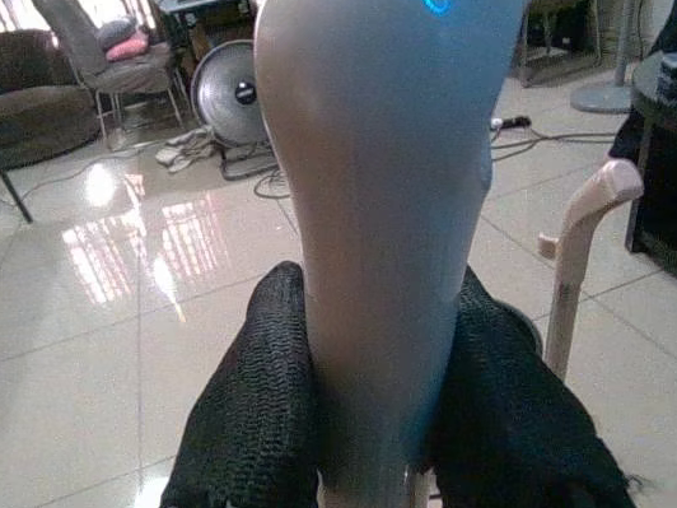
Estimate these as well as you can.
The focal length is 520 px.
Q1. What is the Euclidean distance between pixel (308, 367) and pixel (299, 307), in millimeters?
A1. 11 mm.

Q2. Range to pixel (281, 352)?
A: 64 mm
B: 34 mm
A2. A

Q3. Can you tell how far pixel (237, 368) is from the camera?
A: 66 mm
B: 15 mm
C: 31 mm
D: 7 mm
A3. A

